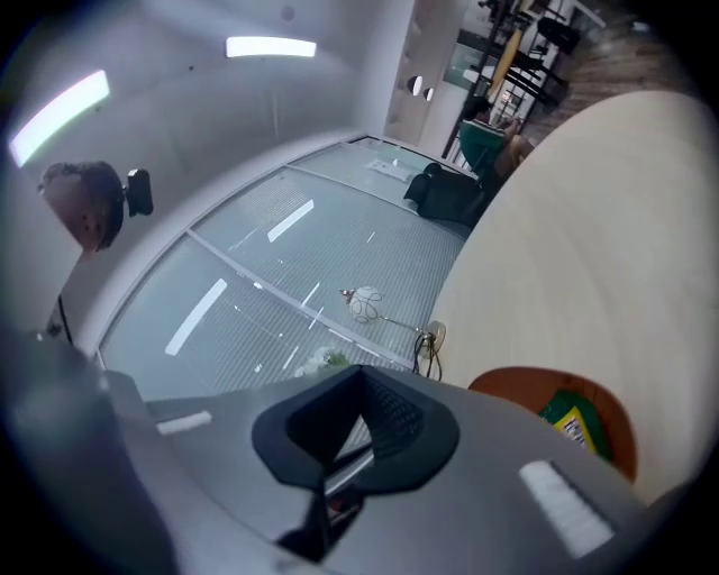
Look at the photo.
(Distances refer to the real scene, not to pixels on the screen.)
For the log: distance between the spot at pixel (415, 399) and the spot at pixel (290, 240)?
About 1043 millimeters.
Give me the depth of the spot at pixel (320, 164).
About 1548 millimeters.
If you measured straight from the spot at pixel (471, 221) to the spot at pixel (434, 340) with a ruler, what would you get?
About 970 millimeters.
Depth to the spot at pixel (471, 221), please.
About 1059 millimeters.
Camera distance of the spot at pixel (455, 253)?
About 1167 millimeters.
